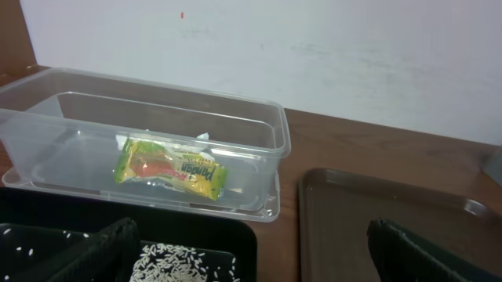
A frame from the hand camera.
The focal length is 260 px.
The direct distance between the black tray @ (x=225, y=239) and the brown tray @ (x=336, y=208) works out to 0.166 meters.
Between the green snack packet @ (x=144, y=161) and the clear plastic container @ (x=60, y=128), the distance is 0.085 meters.
